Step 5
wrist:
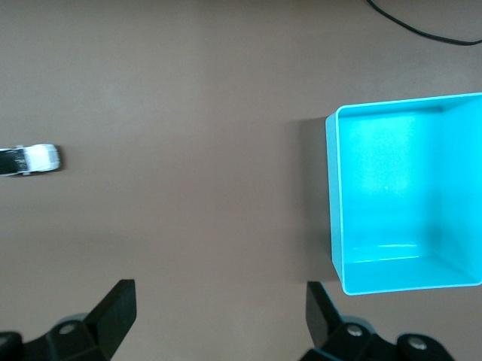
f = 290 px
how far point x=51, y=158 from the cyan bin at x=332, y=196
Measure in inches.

About 20.8 in.

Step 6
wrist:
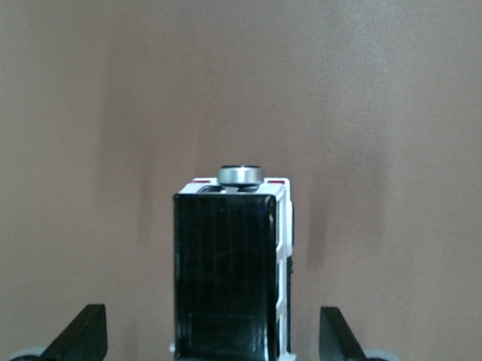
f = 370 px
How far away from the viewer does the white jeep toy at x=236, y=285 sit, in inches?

I'd say 5.1 in.

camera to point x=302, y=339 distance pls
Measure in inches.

Somewhere near 7.3 in.

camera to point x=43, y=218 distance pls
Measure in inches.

Somewhere near 8.3 in.

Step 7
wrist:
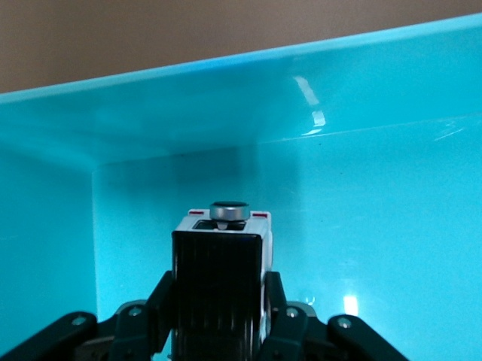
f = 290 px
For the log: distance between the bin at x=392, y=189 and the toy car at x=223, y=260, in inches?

5.2 in

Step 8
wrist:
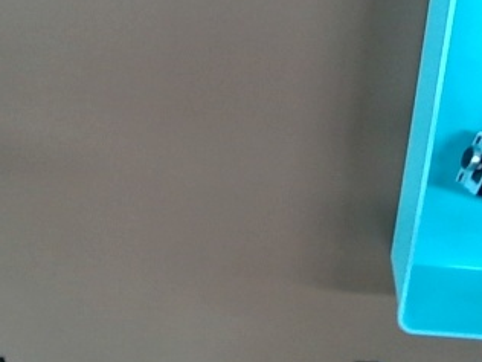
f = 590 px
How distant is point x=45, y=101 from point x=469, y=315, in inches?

Looks like 15.9 in.

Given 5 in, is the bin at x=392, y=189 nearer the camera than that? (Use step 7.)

no

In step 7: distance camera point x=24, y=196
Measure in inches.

It's about 6.6 in away.

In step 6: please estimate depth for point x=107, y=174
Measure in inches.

Approximately 8.0 in.

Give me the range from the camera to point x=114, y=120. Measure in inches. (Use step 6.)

Around 8.0 in.

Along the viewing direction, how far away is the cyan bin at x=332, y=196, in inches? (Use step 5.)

Depth: 21.1 in.

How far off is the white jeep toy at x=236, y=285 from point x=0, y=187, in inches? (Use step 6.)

They're about 6.6 in apart.

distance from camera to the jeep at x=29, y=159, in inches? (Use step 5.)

Roughly 21.0 in.

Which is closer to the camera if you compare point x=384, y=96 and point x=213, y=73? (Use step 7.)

That would be point x=213, y=73.

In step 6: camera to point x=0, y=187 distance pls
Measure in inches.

Roughly 8.5 in.

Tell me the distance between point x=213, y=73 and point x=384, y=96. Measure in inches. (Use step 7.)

Approximately 3.9 in.

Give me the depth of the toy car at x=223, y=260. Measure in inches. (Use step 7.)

5.5 in, roughly.

